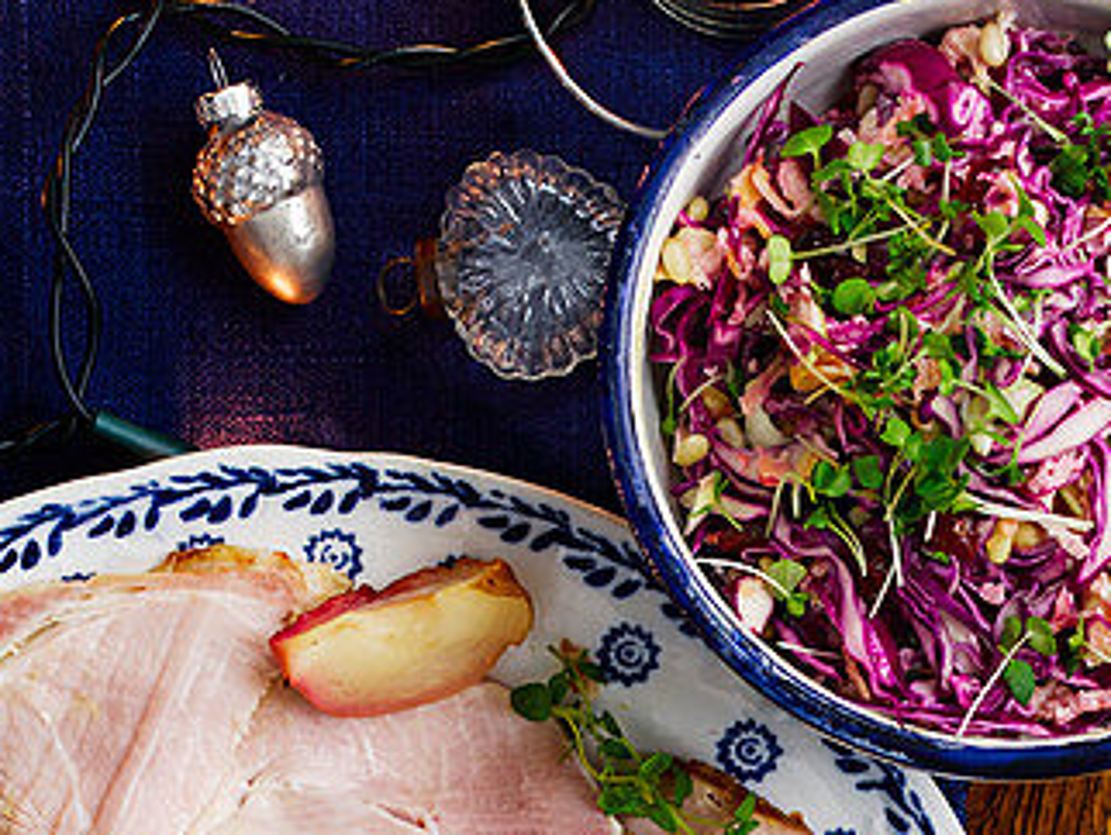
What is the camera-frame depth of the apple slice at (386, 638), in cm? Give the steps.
Opposite edges: (285, 679), (532, 605)
Physical size parallel to the image plane ≈ 5.4 cm
Size in pixels = √((532 - 285)² + (679 - 605)²) = 258 px
Focal length ≈ 5070 px
Distance = focal length · physical size / size in pixels = 5070 · 5.4 / 258 = 106.1 cm
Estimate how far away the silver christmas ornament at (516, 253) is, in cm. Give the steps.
Opposite edges: (526, 152), (526, 381)
Physical size parallel to the image plane ≈ 4.8 cm
Size in pixels = 381 - 152 = 229 px
Distance = focal length · physical size / size in pixels = 5070 · 4.8 / 229 = 106.3 cm
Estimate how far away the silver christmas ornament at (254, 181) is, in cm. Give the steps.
Opposite edges: (243, 83), (280, 300)
Physical size parallel to the image plane ≈ 4.7 cm
Size in pixels = √((280 - 243)² + (300 - 83)²) = 220 px
Distance = focal length · physical size / size in pixels = 5070 · 4.7 / 220 = 108.3 cm
